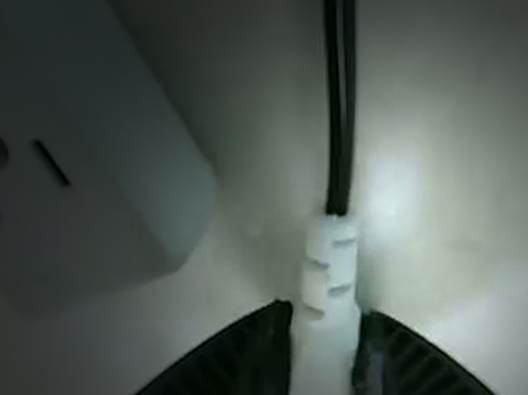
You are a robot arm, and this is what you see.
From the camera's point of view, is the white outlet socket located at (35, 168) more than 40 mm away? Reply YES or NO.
YES.
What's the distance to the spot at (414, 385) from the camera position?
Roughly 107 mm.
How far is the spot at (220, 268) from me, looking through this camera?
Roughly 125 mm.
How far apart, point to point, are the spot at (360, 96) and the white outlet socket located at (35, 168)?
Roughly 45 mm.
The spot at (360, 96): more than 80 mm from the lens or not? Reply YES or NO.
YES.
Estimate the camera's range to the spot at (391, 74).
Roughly 103 mm.
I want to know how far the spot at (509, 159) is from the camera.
Roughly 106 mm.
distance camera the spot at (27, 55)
Roughly 90 mm.
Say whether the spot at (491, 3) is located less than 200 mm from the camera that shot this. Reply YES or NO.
YES.
